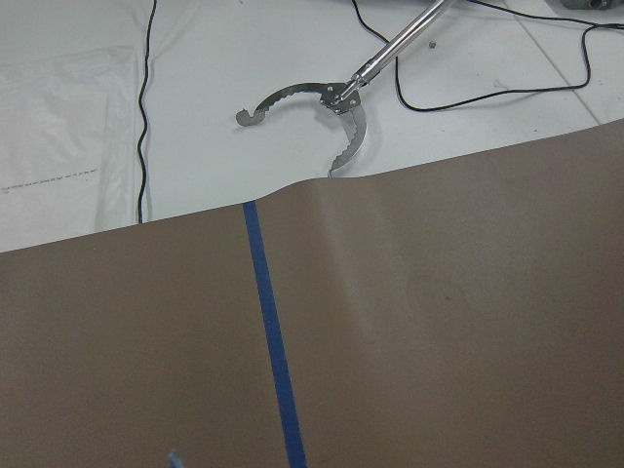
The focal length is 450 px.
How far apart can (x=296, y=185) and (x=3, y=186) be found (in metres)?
0.380

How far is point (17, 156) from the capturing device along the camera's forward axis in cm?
54.5

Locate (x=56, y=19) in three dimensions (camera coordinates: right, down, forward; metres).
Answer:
(-0.391, -0.331, 0.688)

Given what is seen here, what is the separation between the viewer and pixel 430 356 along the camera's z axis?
0.291 metres

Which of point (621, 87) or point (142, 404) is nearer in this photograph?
point (142, 404)

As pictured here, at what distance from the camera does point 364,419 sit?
10.76 inches

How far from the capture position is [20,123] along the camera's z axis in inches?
22.57

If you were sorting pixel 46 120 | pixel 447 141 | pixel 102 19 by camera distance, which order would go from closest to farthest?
1. pixel 447 141
2. pixel 46 120
3. pixel 102 19

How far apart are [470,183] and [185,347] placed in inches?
9.72

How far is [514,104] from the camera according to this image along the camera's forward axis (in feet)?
1.826

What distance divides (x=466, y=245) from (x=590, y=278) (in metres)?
0.085

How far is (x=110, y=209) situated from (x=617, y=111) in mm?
599

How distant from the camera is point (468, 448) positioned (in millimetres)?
262

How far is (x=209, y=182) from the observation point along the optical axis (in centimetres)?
51.2

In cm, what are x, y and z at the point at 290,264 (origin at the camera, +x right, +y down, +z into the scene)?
(-1.6, 2.0, 33.1)

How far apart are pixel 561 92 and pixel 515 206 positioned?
1.007 feet

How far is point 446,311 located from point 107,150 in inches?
17.28

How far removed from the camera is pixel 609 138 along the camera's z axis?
376 millimetres

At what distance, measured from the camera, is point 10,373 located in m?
0.300

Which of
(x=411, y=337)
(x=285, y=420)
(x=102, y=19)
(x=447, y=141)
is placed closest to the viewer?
(x=285, y=420)

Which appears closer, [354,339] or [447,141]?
[354,339]

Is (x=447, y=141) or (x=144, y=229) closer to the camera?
(x=144, y=229)

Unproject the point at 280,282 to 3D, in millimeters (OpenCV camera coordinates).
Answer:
(-23, 33, 324)
